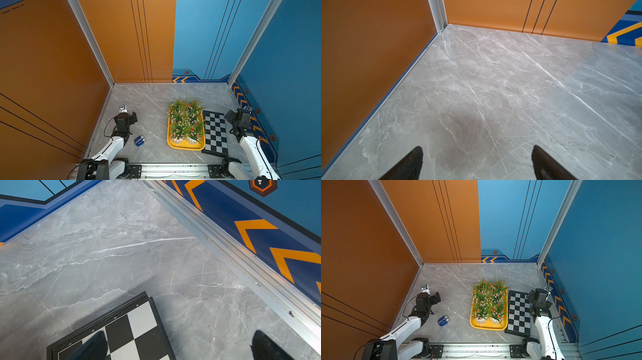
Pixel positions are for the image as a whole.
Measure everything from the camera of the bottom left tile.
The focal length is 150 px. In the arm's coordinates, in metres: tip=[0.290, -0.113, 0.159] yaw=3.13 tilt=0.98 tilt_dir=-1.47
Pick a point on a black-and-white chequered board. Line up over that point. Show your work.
Black-and-white chequered board: pixel (133, 342)
Spot straight below the gripper: (194, 341)
Offset right in the image: about -0.082 m
Offset up in the image: about -0.002 m
Image right, in the arm's axes = (cos(yaw), sin(yaw)) = (cos(3.13), sin(3.13)) = (-1.000, 0.012)
Image up, in the arm's axes = (-sin(yaw), cos(yaw)) = (-0.012, -1.000)
Move = offset right * image right + offset up * image up = -0.082 * (-1.000, 0.012) + (-0.002) * (-0.012, -1.000) = (0.082, 0.001) m
Goal = tip + move = (0.290, -0.113) + (0.082, 0.001) = (0.372, -0.112) m
Distance to move = sqrt(0.082^2 + 0.001^2) = 0.082 m
Lined up before the move (within 0.02 m)? 0.082 >= 0.02, so no
